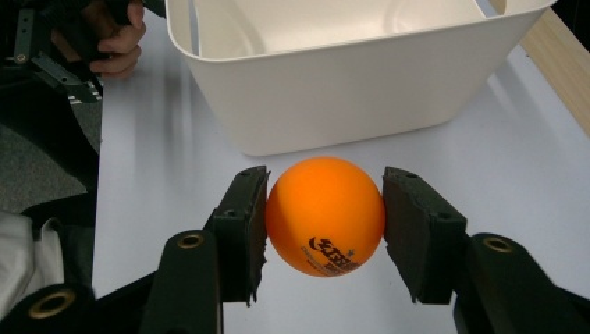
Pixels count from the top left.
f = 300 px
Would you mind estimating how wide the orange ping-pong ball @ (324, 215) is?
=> About 3.6 centimetres
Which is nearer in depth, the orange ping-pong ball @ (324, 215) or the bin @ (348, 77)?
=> The orange ping-pong ball
